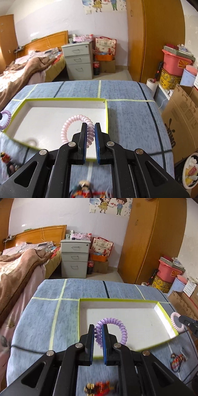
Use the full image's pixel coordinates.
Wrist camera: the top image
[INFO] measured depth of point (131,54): 124 centimetres.
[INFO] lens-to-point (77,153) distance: 6 centimetres.
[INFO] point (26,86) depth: 39 centimetres.
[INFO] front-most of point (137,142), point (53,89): Point (137,142).
